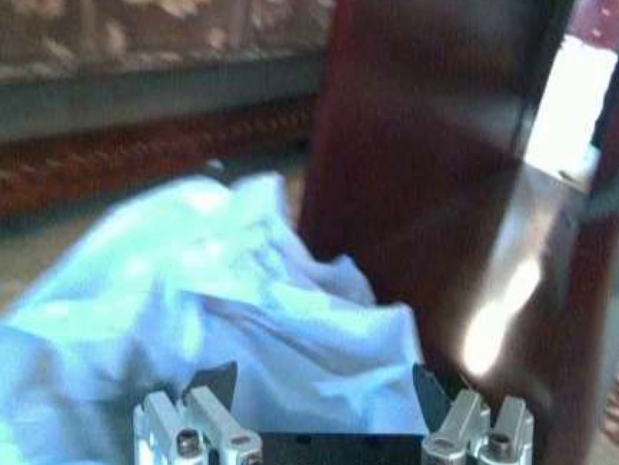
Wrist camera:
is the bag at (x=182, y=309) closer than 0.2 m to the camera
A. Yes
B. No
B

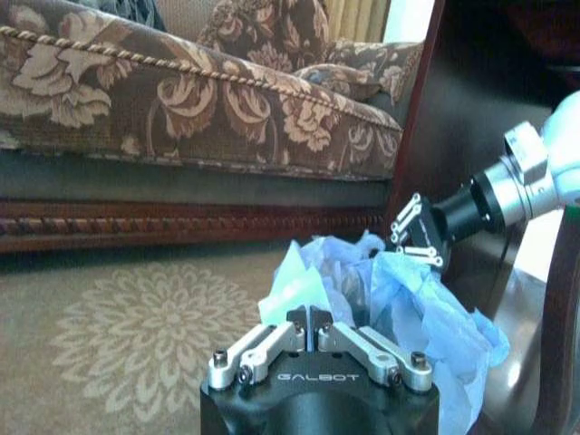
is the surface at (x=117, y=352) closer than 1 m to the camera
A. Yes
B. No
A

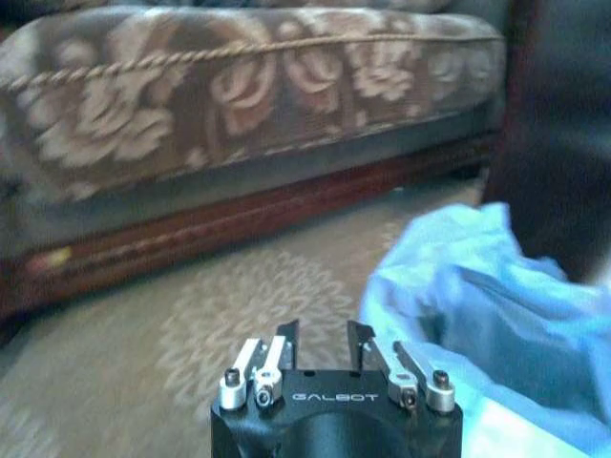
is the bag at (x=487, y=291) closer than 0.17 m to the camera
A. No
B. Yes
A

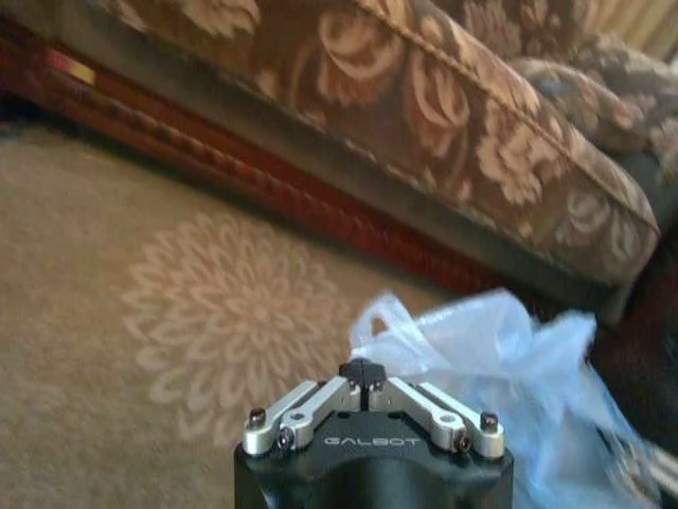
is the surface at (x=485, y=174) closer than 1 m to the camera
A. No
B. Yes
B

